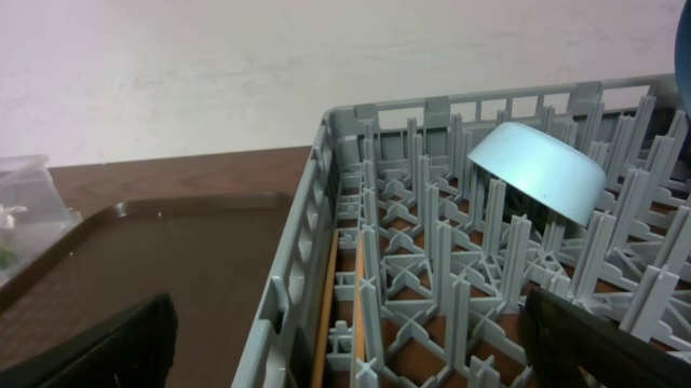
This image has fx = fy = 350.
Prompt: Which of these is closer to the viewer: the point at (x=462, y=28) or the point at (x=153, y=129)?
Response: point at (x=462, y=28)

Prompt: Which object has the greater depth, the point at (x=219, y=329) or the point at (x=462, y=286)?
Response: point at (x=219, y=329)

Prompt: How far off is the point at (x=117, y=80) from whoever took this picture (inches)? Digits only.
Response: 23.5

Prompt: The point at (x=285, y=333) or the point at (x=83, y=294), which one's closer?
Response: point at (x=285, y=333)

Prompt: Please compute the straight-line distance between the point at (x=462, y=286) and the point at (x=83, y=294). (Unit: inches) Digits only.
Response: 15.0

